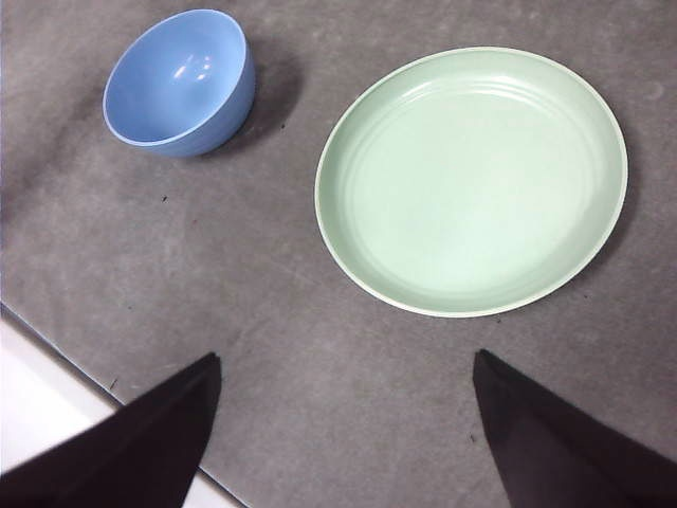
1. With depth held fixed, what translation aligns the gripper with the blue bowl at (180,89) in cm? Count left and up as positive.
(15.4, 5.2)
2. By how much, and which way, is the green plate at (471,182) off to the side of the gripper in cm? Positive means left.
-8.6
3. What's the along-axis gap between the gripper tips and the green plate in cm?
22.3
